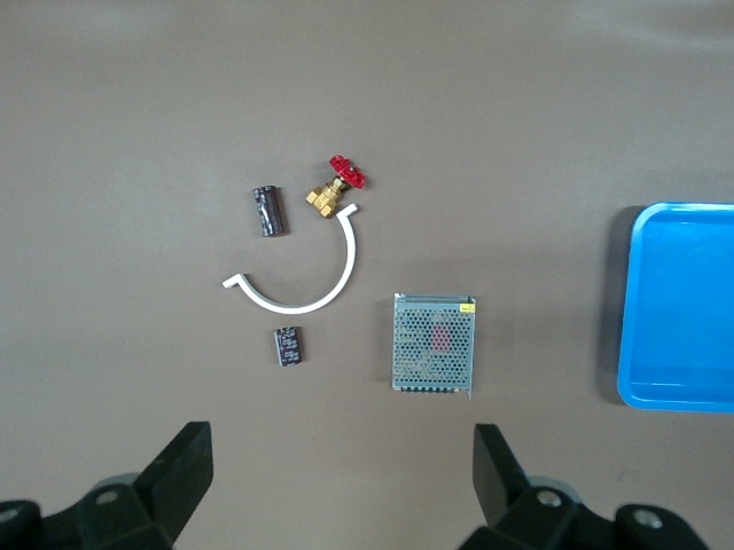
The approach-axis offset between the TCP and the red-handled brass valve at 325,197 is 40 cm.
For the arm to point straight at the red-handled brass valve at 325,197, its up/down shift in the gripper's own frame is 13 cm up.
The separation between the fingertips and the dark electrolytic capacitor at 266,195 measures 45 cm.
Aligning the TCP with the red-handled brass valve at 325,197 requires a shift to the left.
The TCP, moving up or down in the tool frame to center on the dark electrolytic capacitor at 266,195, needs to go 13 cm up.
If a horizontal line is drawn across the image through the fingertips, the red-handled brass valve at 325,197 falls above it.
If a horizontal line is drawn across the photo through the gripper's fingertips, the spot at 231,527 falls below it.
